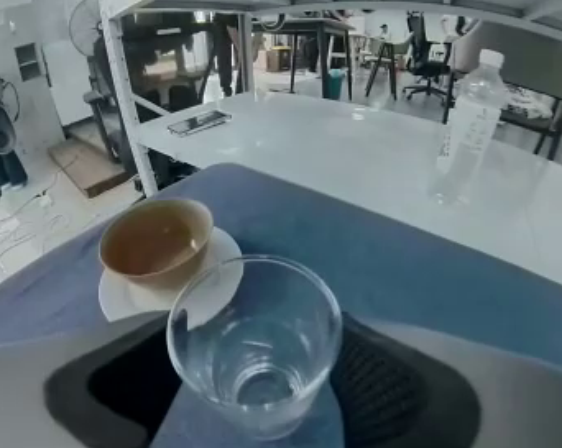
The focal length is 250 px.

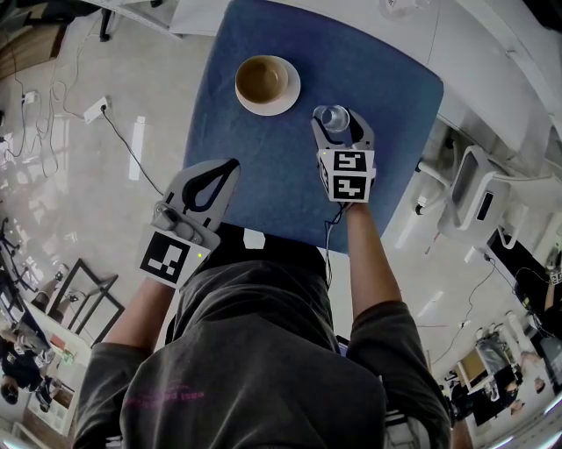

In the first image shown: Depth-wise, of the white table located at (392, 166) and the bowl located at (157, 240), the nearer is the bowl.
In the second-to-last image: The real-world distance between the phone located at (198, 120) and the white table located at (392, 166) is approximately 50 cm.
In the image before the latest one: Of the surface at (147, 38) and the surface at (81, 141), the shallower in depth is the surface at (147, 38).
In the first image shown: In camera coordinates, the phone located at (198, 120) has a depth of 62 cm.
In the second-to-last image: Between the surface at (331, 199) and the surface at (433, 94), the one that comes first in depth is the surface at (331, 199).
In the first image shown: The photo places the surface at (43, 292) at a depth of 21 cm.
